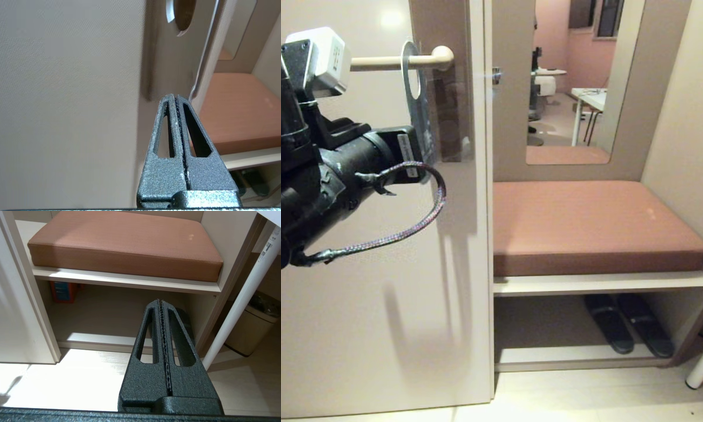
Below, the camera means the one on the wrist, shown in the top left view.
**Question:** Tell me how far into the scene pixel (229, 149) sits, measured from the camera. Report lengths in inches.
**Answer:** 25.6 inches

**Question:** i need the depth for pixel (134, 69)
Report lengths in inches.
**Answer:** 9.3 inches

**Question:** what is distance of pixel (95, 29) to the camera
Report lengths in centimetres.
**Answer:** 19.8 centimetres

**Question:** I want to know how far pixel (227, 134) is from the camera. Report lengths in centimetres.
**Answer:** 63.9 centimetres

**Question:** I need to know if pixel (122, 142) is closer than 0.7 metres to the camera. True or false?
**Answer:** true

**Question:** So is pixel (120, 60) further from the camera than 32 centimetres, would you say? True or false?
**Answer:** false

